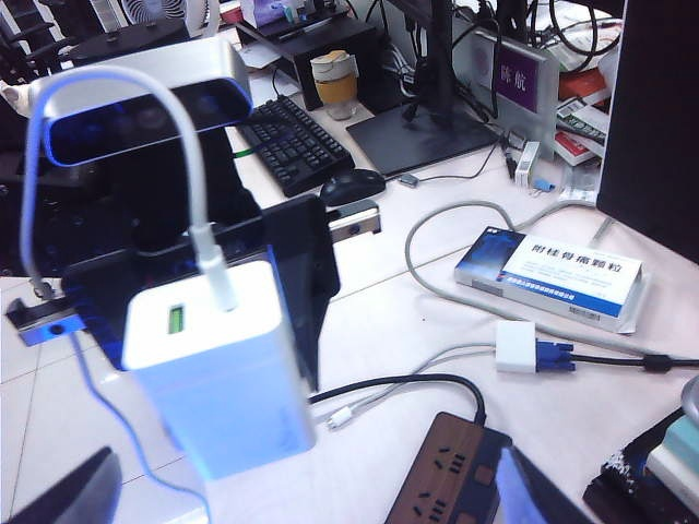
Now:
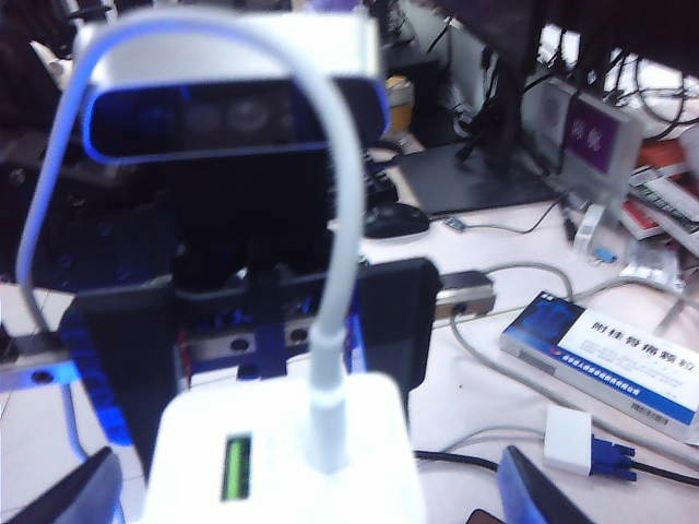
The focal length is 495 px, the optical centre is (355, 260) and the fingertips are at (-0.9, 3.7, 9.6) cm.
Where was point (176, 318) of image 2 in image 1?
[143, 271]
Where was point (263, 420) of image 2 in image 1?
[190, 296]
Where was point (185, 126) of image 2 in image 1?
[113, 133]
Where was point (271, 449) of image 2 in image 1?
[195, 308]
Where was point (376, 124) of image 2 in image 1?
[245, 108]
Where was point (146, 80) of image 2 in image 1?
[81, 108]
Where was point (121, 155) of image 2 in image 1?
[76, 162]
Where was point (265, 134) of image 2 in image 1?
[169, 129]
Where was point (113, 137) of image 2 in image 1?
[66, 150]
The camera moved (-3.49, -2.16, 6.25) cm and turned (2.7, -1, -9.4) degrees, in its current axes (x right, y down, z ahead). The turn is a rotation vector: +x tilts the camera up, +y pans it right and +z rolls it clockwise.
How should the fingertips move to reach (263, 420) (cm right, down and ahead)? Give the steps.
Match in image 1: (190, 296)
Lens distortion: small
With the camera's turn undone = (190, 296) rotated by (-2.7, 1, 9.4) degrees = (193, 292)
Parallax in y = 292 − 420 = -128 px
Pixels from centre = 292 − 260 = 32 px
Depth = (focal length × move down − pixels from centre × move ahead) / parallax = (495 × (-2.16) − 32 × 6.25) / (-128) = (-1069.2 − 200) / (-128) = -1269.2 / (-128) = 9.9 cm
Right of the camera = (x − centre x) × depth / focal length = (263 − 355) × 9.9 / 495 = -1.8 cm
Down from the camera = (y − centre y) × depth / focal length = (420 − 260) × 9.9 / 495 = 3.2 cm
Offset = (right, down, depth) − fingertips = (-1.8, 3.2, 9.9) − (-0.9, 3.7, 9.6) = (-0.9, -0.5, 0.3) cm
Would the fingertips close on that exact spot? maybe
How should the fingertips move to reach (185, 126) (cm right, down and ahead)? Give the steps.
Match in image 1: (113, 133)
Lens distortion: small
With the camera's turn undone = (113, 133) rotated by (-2.7, 1, 9.4) degrees = (148, 122)
Parallax in x = 148 − 185 = -37 px
Pixels from centre = 148 − 355 = -207 px
Depth = (focal length × move right − pixels from centre × move ahead) / parallax = (495 × (-3.49) − (-207) × 6.25) / (-37) = (-1727.55 − (-1293.75)) / (-37) = -433.8 / (-37) = 11.7 cm
Right of the camera = (x − centre x) × depth / focal length = (185 − 355) × 11.7 / 495 = -4.0 cm
Down from the camera = (y − centre y) × depth / focal length = (126 − 260) × 11.7 / 495 = -3.2 cm
Offset = (right, down, depth) − fingertips = (-4.0, -3.2, 11.7) − (-0.9, 3.7, 9.6) = (-3.1, -6.9, 2.1) cm
Would the fingertips close on that exact spot? no
